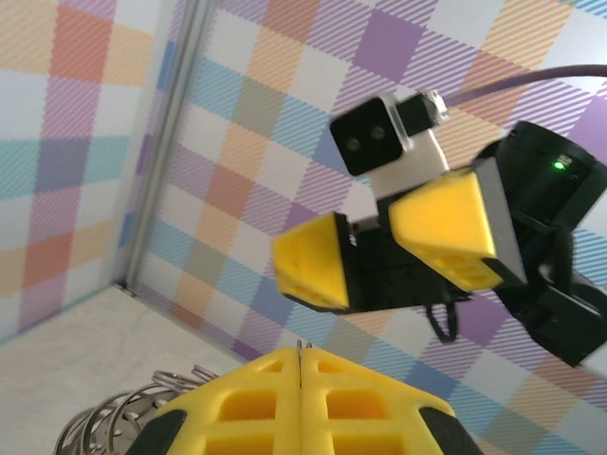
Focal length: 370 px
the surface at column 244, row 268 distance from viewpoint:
0.793m
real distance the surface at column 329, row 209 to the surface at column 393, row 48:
0.292m
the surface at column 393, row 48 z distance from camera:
0.596m
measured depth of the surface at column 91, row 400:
0.572m
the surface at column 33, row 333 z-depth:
0.638m
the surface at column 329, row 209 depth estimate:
0.703m
